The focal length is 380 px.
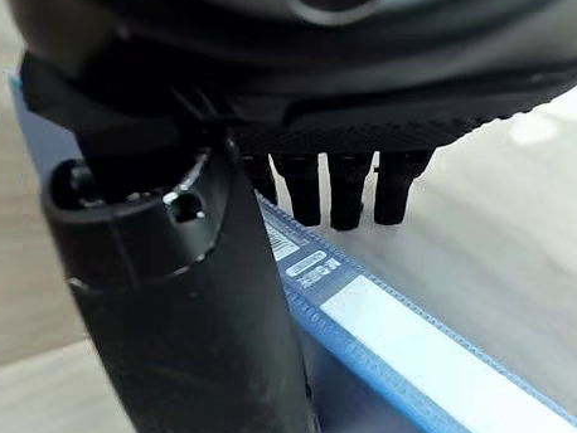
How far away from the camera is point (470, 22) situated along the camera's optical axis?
47 millimetres

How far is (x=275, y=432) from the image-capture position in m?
0.07

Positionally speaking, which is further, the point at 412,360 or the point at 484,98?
the point at 412,360

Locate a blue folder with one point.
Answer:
(431, 424)

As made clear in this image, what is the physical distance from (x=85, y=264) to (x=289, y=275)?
0.05m

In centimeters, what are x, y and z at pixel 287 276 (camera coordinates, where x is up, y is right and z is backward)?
(-1.5, 0.0, -9.3)

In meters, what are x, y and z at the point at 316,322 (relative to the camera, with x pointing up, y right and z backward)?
(-0.024, 0.006, -0.084)

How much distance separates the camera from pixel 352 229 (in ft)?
0.65

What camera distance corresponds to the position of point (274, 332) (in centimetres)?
6.5

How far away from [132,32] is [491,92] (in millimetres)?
49

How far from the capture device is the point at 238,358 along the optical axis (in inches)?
2.41

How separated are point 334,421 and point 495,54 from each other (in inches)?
3.38

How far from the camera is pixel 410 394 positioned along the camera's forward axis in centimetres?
7.3

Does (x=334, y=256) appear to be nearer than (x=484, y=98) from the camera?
No

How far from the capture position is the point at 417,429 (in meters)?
0.07

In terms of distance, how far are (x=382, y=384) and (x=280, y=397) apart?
0.02m

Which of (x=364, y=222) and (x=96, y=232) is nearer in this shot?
(x=96, y=232)

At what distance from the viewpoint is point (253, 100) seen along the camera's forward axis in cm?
5.5
